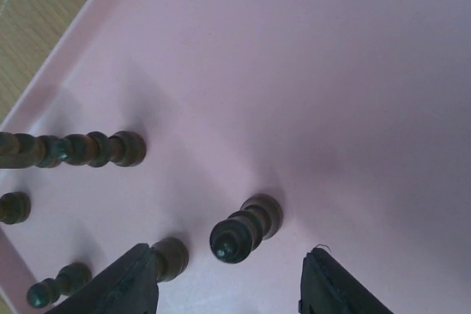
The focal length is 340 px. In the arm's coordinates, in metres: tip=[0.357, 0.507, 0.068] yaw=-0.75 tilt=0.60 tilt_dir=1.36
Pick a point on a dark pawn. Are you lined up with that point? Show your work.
Dark pawn: at (237, 236)
Spot straight below the gripper: (232, 265)
Error right in the picture ≈ 0.002 m
Error up in the picture ≈ 0.008 m
Picture right, in the arm's axes = (cos(yaw), sin(yaw)) = (cos(-0.75), sin(-0.75)) = (0.732, -0.682)
Picture up, in the arm's axes = (-sin(yaw), cos(yaw)) = (0.682, 0.732)
Move = error right * picture right + error up * picture up = 0.002 * (0.732, -0.682) + 0.008 * (0.682, 0.732) = (0.007, 0.004) m
Target = tip + move = (0.357, 0.507) + (0.007, 0.004) = (0.364, 0.511) m
Distance to move = sqrt(0.007^2 + 0.004^2) = 0.008 m
Lined up (within 0.02 m)? 0.008 < 0.02, so yes
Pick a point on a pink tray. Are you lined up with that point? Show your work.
Pink tray: at (323, 75)
Spot straight below the gripper: (232, 265)
Error right in the picture ≈ 0.022 m
Error up in the picture ≈ 0.063 m
Picture right, in the arm's axes = (cos(yaw), sin(yaw)) = (cos(-0.75), sin(-0.75)) = (0.732, -0.682)
Picture up, in the arm's axes = (-sin(yaw), cos(yaw)) = (0.682, 0.732)
Move = error right * picture right + error up * picture up = 0.022 * (0.732, -0.682) + 0.063 * (0.682, 0.732) = (0.059, 0.031) m
Target = tip + move = (0.357, 0.507) + (0.059, 0.031) = (0.416, 0.538) m
Distance to move = sqrt(0.059^2 + 0.031^2) = 0.067 m
Lined up (within 0.02 m)? 0.067 >= 0.02, so no
